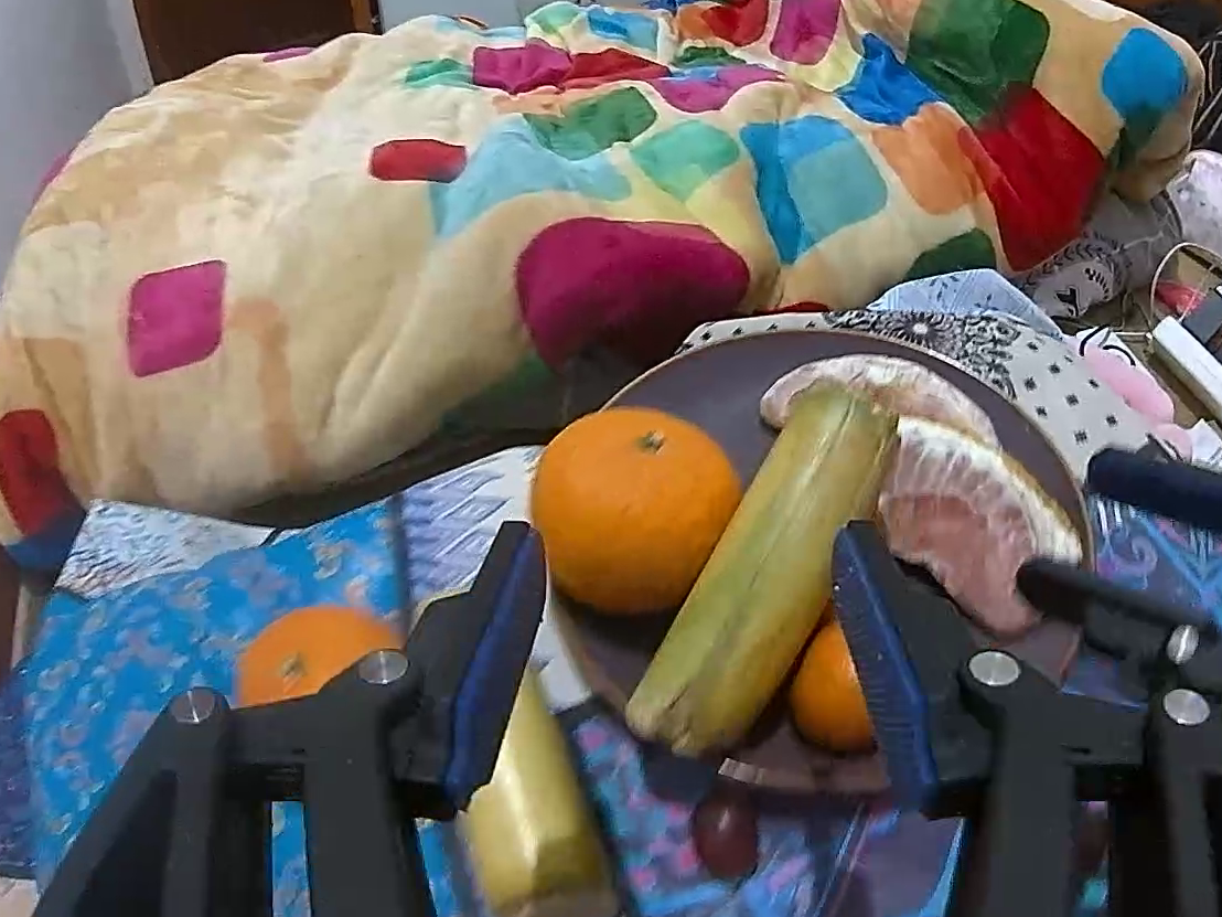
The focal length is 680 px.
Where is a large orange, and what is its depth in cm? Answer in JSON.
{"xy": [636, 492], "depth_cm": 19.0}
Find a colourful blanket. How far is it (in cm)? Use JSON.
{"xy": [288, 268], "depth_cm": 41.1}
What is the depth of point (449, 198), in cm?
47.0
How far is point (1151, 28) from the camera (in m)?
0.487
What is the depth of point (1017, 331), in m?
0.316
